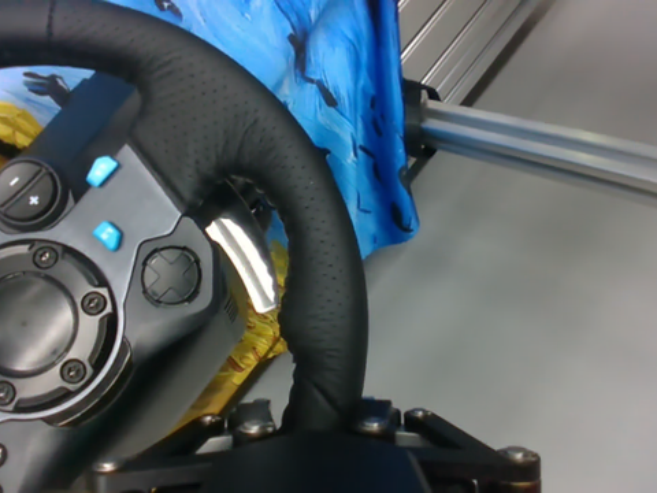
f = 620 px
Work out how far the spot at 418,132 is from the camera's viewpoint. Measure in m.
0.541m
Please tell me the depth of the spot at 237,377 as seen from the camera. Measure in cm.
56.9cm
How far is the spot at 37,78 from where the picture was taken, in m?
0.370m
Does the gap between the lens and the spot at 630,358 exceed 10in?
yes
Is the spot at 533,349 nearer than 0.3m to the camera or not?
no
